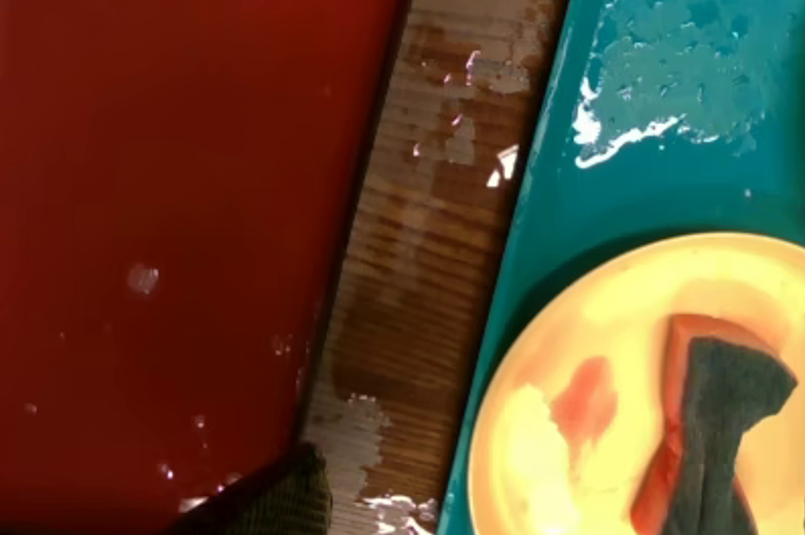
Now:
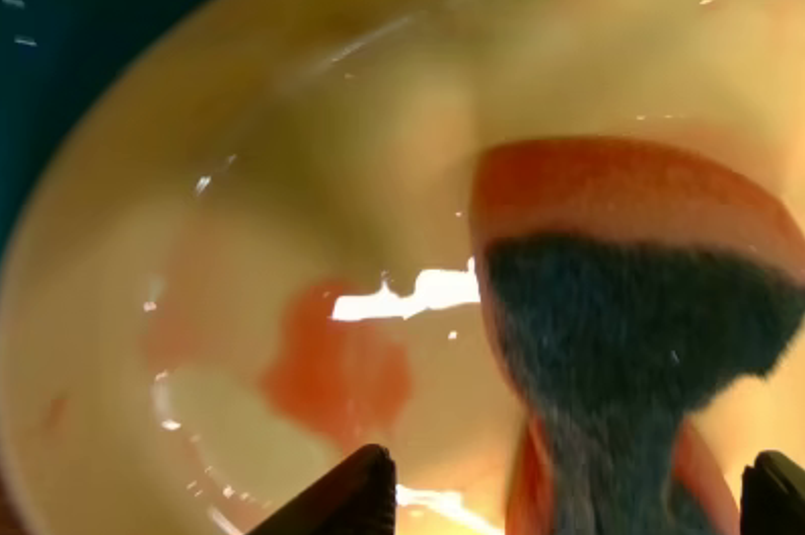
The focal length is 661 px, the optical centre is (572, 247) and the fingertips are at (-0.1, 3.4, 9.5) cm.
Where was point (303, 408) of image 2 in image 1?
[565, 419]
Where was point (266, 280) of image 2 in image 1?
[577, 353]
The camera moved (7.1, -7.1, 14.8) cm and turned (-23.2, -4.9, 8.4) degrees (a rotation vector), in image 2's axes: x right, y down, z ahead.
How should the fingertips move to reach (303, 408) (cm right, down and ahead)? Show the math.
Same point in image 1: (565, 419)
Lens distortion: small
With the camera's turn undone = (565, 419) rotated by (23.2, 4.9, -8.4) degrees = (627, 143)
Shift in x = 627 - 303 = 324 px
Pixels from centre = 627 - 572 = 55 px
Depth = (focal length * move right - pixels from centre * move ahead) / shift = (661 * 7.1 - 55 * 14.8) / 324 = (4693.1 - 814) / 324 = 3879.1 / 324 = 12.0 cm
Right of the camera = (x - centre x) * depth / focal length = (303 - 572) * 12.0 / 661 = -4.9 cm
Down from the camera = (y - centre y) * depth / focal length = (408 - 247) * 12.0 / 661 = 2.9 cm
From the fingertips = (right, down, depth) - fingertips = (-4.9, 2.9, 12.0) - (-0.1, 3.4, 9.5) = (-4.8, -0.5, 2.5) cm
Is that point where the fingertips would close? no
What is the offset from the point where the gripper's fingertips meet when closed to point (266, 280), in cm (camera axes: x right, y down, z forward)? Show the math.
Same point in image 1: (577, 353)
Lens distortion: small
With the camera's turn undone = (577, 353) rotated by (23.2, 4.9, -8.4) degrees = (631, 76)
Shift in x = 631 - 266 = 365 px
Pixels from centre = 631 - 572 = 59 px
Depth = (focal length * move right - pixels from centre * move ahead) / shift = (661 * 7.1 - 59 * 14.8) / 365 = (4693.1 - 873.2) / 365 = 3819.9 / 365 = 10.5 cm
Right of the camera = (x - centre x) * depth / focal length = (266 - 572) * 10.5 / 661 = -4.9 cm
Down from the camera = (y - centre y) * depth / focal length = (280 - 247) * 10.5 / 661 = 0.5 cm
From the fingertips = (right, down, depth) - fingertips = (-4.9, 0.5, 10.5) - (-0.1, 3.4, 9.5) = (-4.8, -2.9, 1.0) cm
Is that point where the fingertips would close? no
